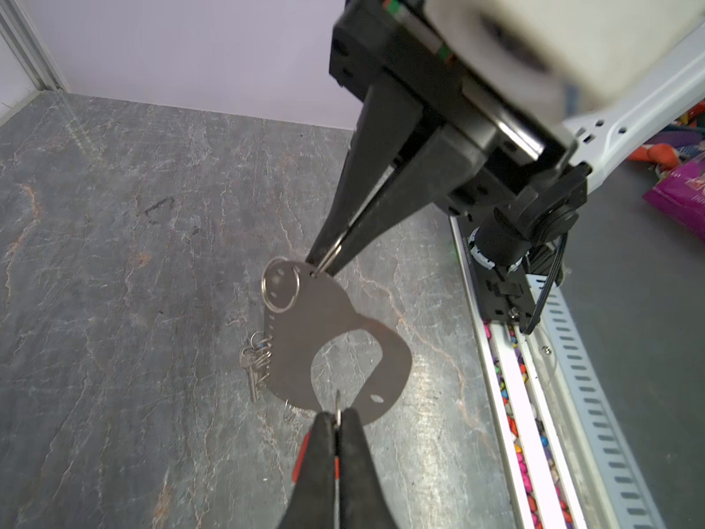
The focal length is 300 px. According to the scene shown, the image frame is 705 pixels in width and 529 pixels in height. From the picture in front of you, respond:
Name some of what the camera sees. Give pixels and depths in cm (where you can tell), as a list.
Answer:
- silvery key (255, 366): 29.5 cm
- dark table (85, 274): 31.6 cm
- keyring (337, 338)

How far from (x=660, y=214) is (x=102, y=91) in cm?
101.4

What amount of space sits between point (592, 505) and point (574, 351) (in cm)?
14.3

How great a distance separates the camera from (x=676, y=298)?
0.438 m

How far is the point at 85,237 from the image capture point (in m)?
0.341

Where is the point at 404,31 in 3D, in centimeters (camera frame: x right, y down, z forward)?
(1.8, -7.6, 10.4)

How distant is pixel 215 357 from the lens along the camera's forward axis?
29.4cm

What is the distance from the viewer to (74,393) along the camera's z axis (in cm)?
25.5

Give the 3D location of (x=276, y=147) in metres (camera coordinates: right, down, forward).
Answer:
(-0.129, -0.183, 0.487)

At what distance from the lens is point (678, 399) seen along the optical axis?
0.358 metres

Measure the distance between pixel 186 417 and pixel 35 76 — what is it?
656 mm

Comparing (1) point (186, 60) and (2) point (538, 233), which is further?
(1) point (186, 60)

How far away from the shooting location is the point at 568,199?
1.027 ft

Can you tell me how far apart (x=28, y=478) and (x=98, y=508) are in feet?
0.210

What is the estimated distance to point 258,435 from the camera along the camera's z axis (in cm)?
26.5

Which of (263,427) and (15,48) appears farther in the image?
(15,48)

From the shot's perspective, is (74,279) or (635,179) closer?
(74,279)

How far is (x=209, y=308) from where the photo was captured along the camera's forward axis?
0.321 meters
